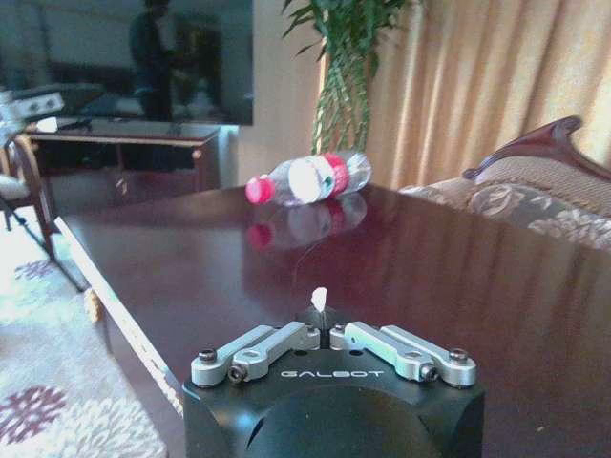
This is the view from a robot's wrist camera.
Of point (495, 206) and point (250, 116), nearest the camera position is point (495, 206).
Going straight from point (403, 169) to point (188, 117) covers 1.4 m.
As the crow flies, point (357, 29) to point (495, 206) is 1.1 m.
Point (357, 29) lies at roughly 1.8 m from the camera.
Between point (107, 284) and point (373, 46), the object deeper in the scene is point (373, 46).
